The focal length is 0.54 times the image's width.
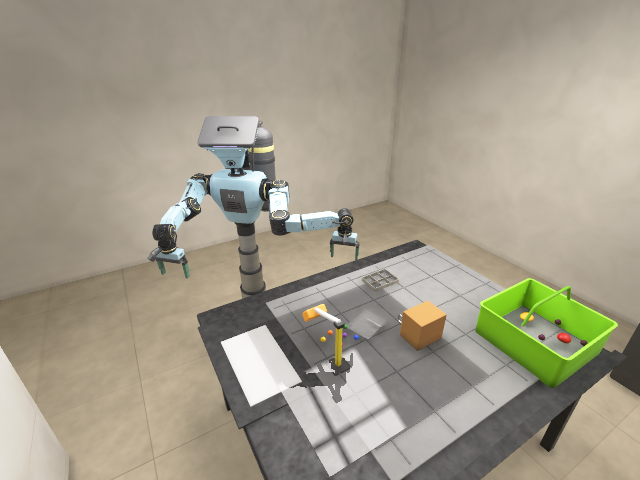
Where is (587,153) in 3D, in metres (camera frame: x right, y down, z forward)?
(2.139, -0.692, 2.819)

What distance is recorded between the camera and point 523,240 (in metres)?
3.477

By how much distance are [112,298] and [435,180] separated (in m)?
3.663

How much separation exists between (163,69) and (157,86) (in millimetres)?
153

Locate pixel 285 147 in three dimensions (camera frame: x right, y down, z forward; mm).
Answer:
(-389, -1043, 3974)

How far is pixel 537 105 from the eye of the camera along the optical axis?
120.14 inches

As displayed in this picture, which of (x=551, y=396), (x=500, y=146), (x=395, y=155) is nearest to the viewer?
(x=551, y=396)

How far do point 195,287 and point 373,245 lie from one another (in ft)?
6.361

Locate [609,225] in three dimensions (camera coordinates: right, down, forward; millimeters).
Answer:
(2311, -116, 2814)

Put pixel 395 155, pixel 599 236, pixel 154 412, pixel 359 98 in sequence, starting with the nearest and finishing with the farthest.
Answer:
pixel 154 412 < pixel 599 236 < pixel 359 98 < pixel 395 155

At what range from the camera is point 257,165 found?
1953 mm

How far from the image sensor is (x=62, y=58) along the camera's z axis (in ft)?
8.893

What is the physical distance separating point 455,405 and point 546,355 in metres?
0.432

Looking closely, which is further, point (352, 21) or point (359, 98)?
point (359, 98)

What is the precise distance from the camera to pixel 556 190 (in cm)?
309.3

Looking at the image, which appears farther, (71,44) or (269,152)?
(71,44)

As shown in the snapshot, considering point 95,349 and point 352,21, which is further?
point 352,21

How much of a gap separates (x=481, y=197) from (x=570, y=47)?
58.25 inches

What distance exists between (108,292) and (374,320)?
8.774ft

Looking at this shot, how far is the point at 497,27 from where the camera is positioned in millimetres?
3177

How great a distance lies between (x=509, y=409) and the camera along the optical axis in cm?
138.3

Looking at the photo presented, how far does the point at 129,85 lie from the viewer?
2.998 metres

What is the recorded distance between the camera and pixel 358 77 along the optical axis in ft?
13.364
